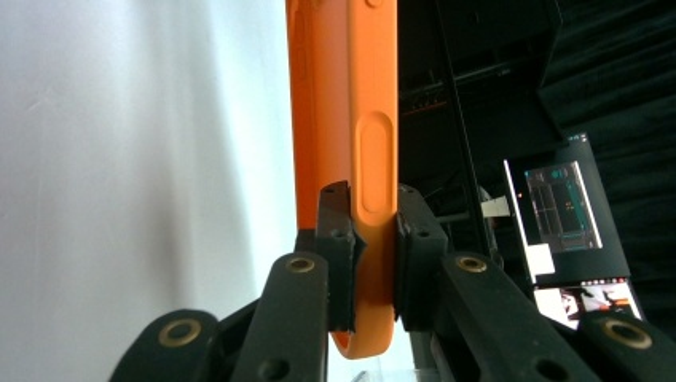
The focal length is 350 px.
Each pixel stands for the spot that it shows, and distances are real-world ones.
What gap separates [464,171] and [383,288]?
3.600 ft

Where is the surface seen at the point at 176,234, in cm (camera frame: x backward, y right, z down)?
(-15.1, -7.0, 1.9)

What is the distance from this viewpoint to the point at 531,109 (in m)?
1.748

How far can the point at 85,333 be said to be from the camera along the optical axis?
111mm

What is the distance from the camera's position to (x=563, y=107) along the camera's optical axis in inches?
80.11

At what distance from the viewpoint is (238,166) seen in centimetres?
20.0

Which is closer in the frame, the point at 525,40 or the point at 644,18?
the point at 525,40

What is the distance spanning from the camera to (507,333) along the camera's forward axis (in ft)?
0.169

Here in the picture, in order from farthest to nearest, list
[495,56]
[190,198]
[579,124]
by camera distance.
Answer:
1. [579,124]
2. [495,56]
3. [190,198]

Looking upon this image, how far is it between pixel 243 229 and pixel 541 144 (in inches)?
66.27

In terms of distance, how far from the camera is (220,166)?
18.6cm

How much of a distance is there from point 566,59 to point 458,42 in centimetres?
94.0

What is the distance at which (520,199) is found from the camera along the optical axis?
1.519 m

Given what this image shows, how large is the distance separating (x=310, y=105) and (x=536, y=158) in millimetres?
1663

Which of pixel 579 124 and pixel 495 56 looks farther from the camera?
pixel 579 124

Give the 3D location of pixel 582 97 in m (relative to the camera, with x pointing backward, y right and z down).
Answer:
(-2.010, 1.436, -0.542)

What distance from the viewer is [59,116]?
0.117 metres

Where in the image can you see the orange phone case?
(346, 102)
